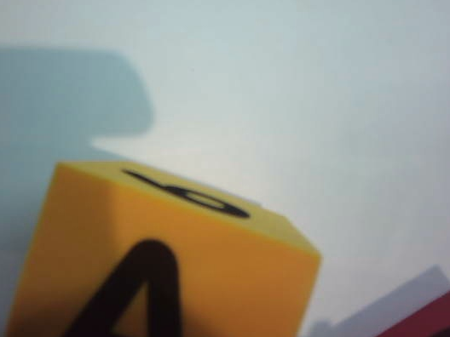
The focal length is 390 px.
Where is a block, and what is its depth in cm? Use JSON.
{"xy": [154, 265], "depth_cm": 6.6}
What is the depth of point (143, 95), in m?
0.121
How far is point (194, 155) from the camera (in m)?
0.123
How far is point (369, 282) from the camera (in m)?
0.130
